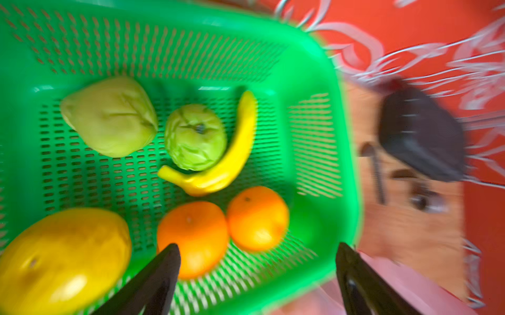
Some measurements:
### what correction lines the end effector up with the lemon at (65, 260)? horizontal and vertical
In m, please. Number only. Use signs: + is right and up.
-0.136, -0.035

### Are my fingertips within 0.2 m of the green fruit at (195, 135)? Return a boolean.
True

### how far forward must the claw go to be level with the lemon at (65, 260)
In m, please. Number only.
0.021

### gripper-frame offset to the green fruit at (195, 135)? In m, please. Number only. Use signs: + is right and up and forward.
-0.059, 0.022, 0.104

